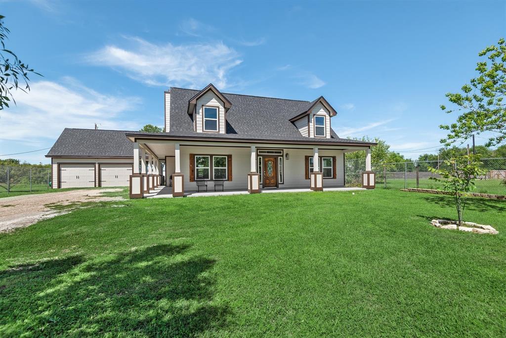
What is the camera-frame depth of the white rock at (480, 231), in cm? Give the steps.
Edges: (472, 228), (488, 231)
Real span parallel to the image plane ≈ 36.9 cm
Span in the image = √((488 - 472)² + (231 - 228)²) = 16 px
Focal length ≈ 210 px
Depth = focal length · real span / span in the image = 210 · 36.9 / 16 = 484.3 cm
